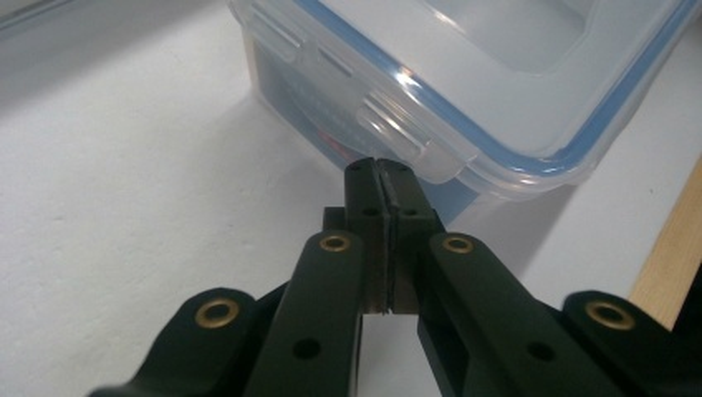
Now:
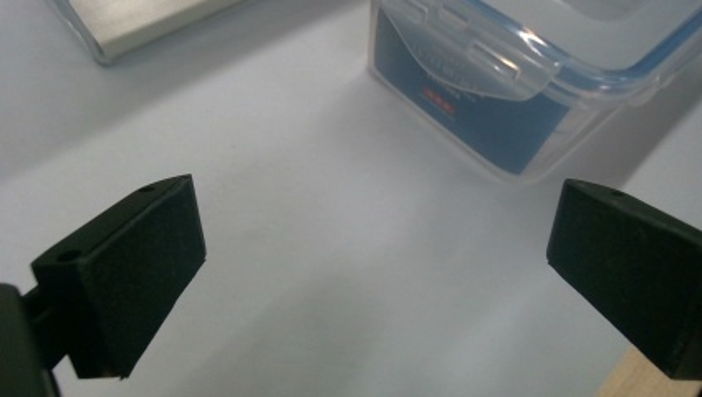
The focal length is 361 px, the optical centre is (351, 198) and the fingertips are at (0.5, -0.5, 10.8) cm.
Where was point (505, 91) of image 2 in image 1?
[410, 164]
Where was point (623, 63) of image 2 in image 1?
[550, 143]
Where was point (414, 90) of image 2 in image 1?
[308, 129]
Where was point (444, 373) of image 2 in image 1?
out of view
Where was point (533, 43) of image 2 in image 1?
[440, 114]
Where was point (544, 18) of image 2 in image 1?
[451, 69]
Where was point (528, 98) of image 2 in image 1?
[441, 182]
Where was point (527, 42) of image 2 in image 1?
[431, 111]
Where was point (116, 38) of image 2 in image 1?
out of view
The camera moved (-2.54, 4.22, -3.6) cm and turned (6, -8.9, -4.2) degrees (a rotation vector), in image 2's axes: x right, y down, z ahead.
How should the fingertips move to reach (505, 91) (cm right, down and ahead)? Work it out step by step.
In image 1: (410, 164)
Lens distortion: small
With the camera's turn undone = (410, 164) rotated by (-6, 8.9, 4.2) degrees = (470, 208)
Disparity in y = 208 - 91 = 117 px
Pixels from centre = 208 - 198 = 10 px
Depth = (focal length * move down - pixels from centre * move ahead) / disparity = (361 * 4.22 - 10 * (-3.6)) / 117 = (1523.42 - (-36)) / 117 = 1559.42 / 117 = 13.3 cm
Right of the camera = (x - centre x) * depth / focal length = (505 - 351) * 13.3 / 361 = 5.7 cm
Down from the camera = (y - centre y) * depth / focal length = (91 - 198) * 13.3 / 361 = -3.9 cm
From the fingertips = (right, down, depth) - fingertips = (5.7, -3.9, 13.3) - (0.5, -0.5, 10.8) = (5.2, -3.4, 2.5) cm
If I closed now, would that point be between the fingertips? no
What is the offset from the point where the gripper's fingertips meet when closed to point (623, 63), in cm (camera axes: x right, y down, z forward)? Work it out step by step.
In image 1: (550, 143)
Lens distortion: small
With the camera's turn undone = (550, 143) rotated by (-6, 8.9, 4.2) degrees = (631, 196)
Disparity in y = 196 - 63 = 133 px
Pixels from centre = 196 - 198 = -2 px
Depth = (focal length * move down - pixels from centre * move ahead) / disparity = (361 * 4.22 - (-2) * (-3.6)) / 133 = (1523.42 - 7.2) / 133 = 1516.22 / 133 = 11.4 cm
Right of the camera = (x - centre x) * depth / focal length = (623 - 351) * 11.4 / 361 = 8.6 cm
Down from the camera = (y - centre y) * depth / focal length = (63 - 198) * 11.4 / 361 = -4.3 cm
From the fingertips = (right, down, depth) - fingertips = (8.6, -4.3, 11.4) - (0.5, -0.5, 10.8) = (8.1, -3.8, 0.6) cm
If I closed now, would that point be between the fingertips? no
